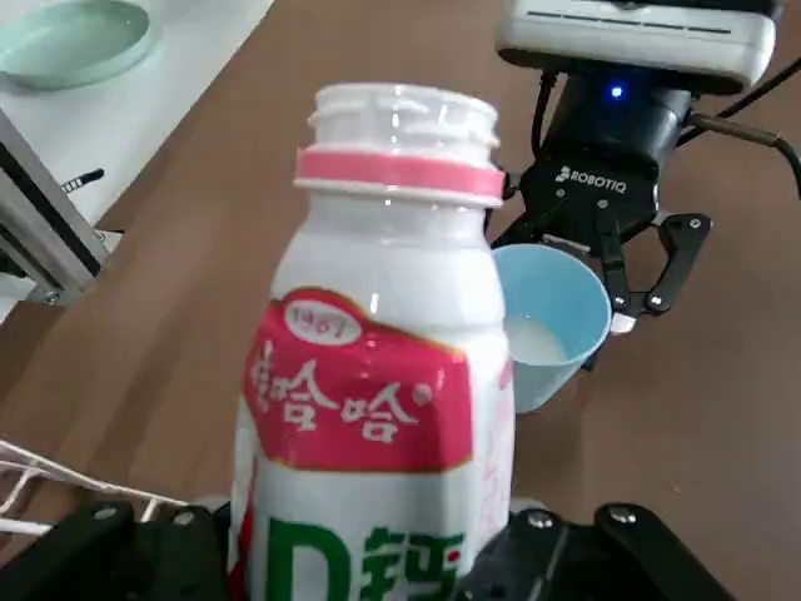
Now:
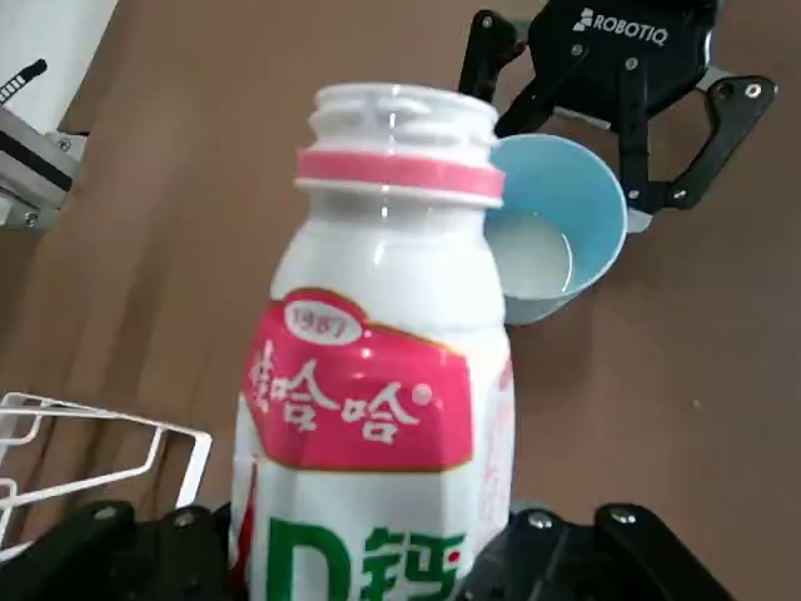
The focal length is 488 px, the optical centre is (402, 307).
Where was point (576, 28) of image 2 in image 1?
[557, 179]
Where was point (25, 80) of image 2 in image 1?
[82, 183]
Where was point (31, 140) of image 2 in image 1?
[76, 223]
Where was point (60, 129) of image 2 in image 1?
[97, 227]
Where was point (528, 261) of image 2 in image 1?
[523, 355]
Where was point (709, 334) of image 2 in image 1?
[682, 429]
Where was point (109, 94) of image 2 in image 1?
[148, 202]
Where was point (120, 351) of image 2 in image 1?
[120, 425]
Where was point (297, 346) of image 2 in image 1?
moved
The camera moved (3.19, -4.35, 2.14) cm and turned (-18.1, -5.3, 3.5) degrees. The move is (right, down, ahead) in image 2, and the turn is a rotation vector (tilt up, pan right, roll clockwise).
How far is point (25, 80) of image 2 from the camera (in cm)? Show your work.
Same point in image 1: (82, 183)
Lens distortion: small
Without the rotation = (82, 183) rotated by (18.1, 5.3, -3.5) degrees = (94, 33)
Disparity in x = 94 - 25 = 69 px
Pixels from centre = 94 - 402 = -308 px
Depth = (focal length × move right - pixels from centre × move ahead) / disparity = (488 × 3.19 - (-308) × 2.14) / 69 = (1556.72 - (-659.12)) / 69 = 2215.84 / 69 = 32.1 cm
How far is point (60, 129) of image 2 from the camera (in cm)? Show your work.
Same point in image 1: (97, 227)
Lens distortion: small
Without the rotation = (97, 227) rotated by (18.1, 5.3, -3.5) degrees = (121, 83)
Disparity in x = 121 - 60 = 61 px
Pixels from centre = 121 - 402 = -281 px
Depth = (focal length × move right - pixels from centre × move ahead) / disparity = (488 × 3.19 - (-281) × 2.14) / 61 = (1556.72 - (-601.34)) / 61 = 2158.06 / 61 = 35.4 cm
